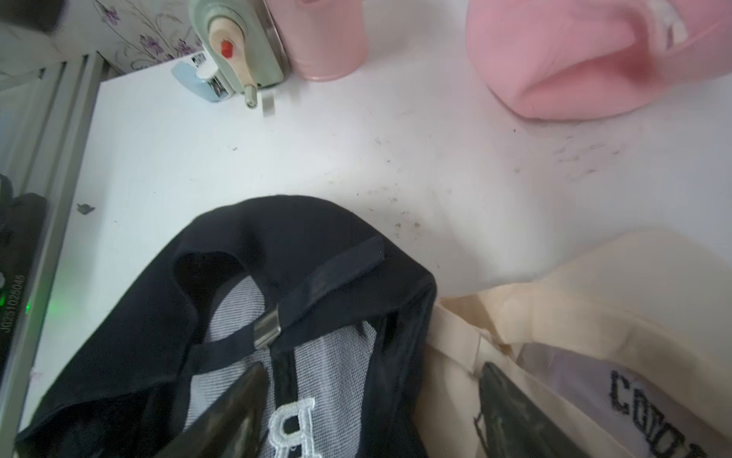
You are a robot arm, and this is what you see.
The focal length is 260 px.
> So is point x=540, y=82 further from the camera than 16in, would you say? Return a boolean.
False
> Give the depth of point x=159, y=416 relative to the camera. [inches]
~6.3in
> How far apart, point to point, are point x=487, y=181 and point x=416, y=224 in inches?
~2.7in
> Where along the depth axis is point x=416, y=224, counting from the camera in inches?
~8.0in
> closer one? point x=487, y=181 / point x=259, y=413
Point x=259, y=413
> is point x=616, y=433 further away than 13in from cam
Return a boolean.
False
> Depth estimate for point x=640, y=378, please. [inches]
~5.8in
